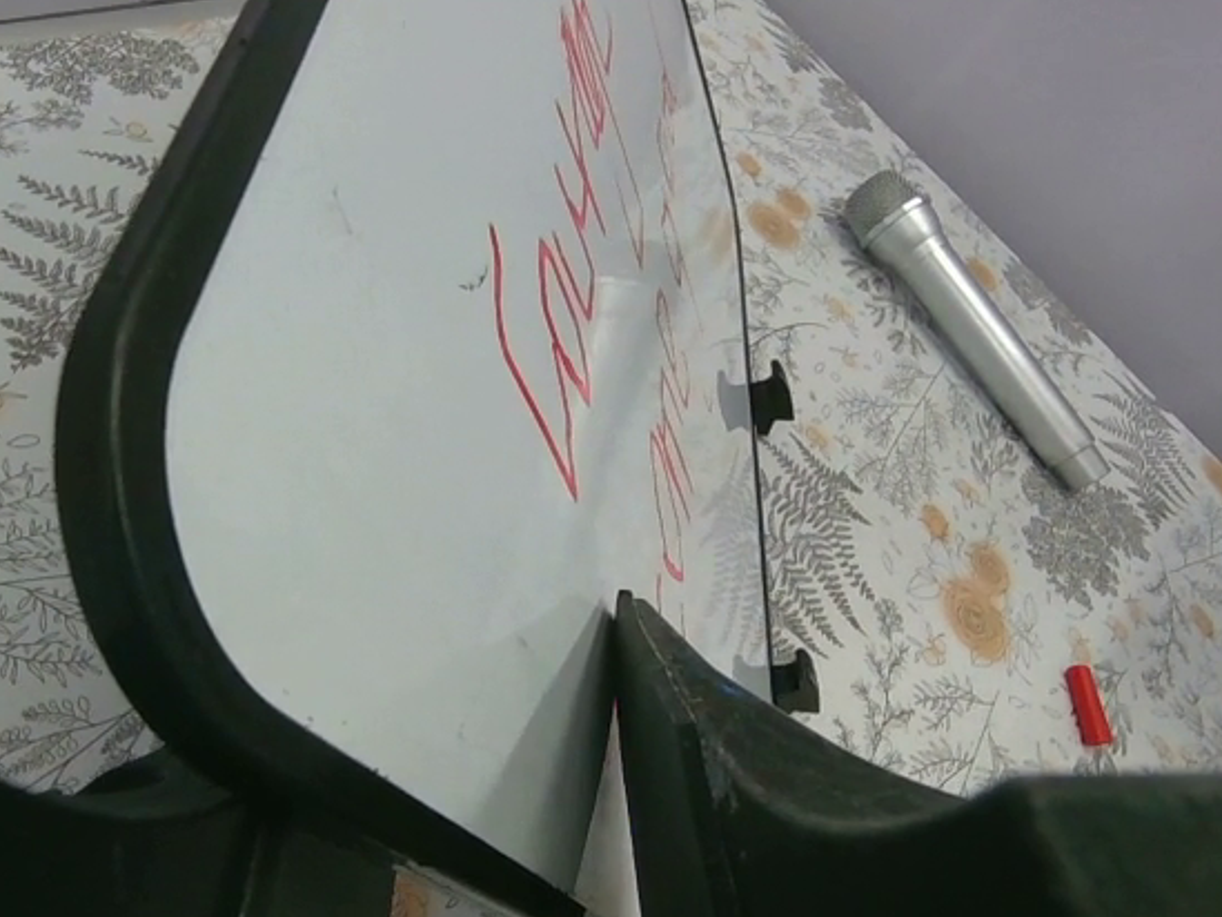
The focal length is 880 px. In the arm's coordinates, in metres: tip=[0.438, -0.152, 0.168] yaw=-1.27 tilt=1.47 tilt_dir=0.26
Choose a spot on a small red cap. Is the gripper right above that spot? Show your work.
Small red cap: pixel (1096, 733)
Spot straight below the gripper: (513, 614)
Offset right in the image ≈ 0.374 m
Offset up in the image ≈ 0.078 m (measured in the arm's xy plane; from this camera angle, the point appears below the landing spot)
Image right, in the arm's axes = (cos(yaw), sin(yaw)) = (cos(-1.27), sin(-1.27)) = (0.296, -0.955)
Image up, in the arm's axes = (-sin(yaw), cos(yaw)) = (0.955, 0.296)
Move = offset right * image right + offset up * image up = 0.374 * (0.296, -0.955) + 0.078 * (0.955, 0.296) = (0.185, -0.334) m
Target = tip + move = (0.438, -0.152) + (0.185, -0.334) = (0.623, -0.486) m
Distance to move = sqrt(0.185^2 + (-0.334)^2) = 0.382 m
Lined up (within 0.02 m)? 0.382 >= 0.02, so no
